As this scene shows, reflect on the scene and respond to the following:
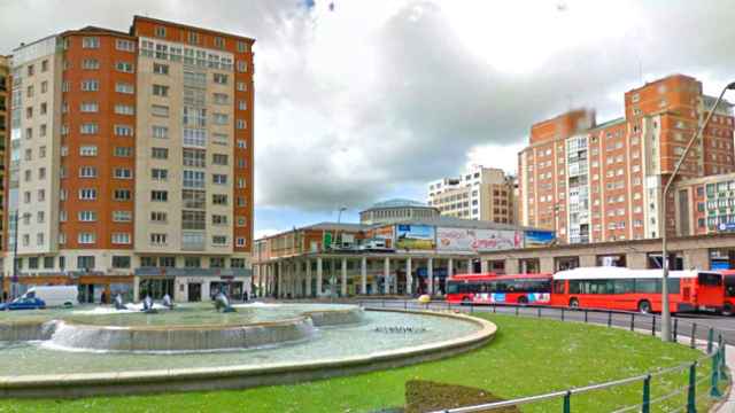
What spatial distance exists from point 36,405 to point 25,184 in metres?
74.5

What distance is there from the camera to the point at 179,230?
78625 millimetres

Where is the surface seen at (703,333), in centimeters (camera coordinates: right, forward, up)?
(1539, 2889, -581)

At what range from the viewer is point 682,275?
41844mm

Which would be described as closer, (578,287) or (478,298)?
(578,287)

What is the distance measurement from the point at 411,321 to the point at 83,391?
22.4 metres

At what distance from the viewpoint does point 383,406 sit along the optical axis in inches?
477

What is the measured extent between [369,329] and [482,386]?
15187 millimetres

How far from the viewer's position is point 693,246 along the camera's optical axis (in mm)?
56875

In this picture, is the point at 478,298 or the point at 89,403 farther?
the point at 478,298

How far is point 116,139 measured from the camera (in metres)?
76.2

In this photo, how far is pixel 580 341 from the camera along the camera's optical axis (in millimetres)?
23250

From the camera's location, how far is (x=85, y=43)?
7650cm

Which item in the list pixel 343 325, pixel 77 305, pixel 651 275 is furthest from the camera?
pixel 77 305

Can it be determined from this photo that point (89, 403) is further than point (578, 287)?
No

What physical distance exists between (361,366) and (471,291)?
46.1m

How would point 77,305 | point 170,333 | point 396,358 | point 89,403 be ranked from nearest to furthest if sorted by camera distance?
point 89,403, point 396,358, point 170,333, point 77,305

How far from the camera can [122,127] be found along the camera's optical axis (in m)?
76.7

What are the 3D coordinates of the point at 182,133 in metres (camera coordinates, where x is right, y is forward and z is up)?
(-23.51, 79.94, 9.24)

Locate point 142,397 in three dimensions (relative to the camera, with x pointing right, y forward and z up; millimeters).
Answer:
(-4583, 12875, -3903)

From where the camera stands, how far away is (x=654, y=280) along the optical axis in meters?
43.7

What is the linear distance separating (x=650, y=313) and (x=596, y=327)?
16121 millimetres

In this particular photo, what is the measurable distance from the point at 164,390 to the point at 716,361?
1135 centimetres
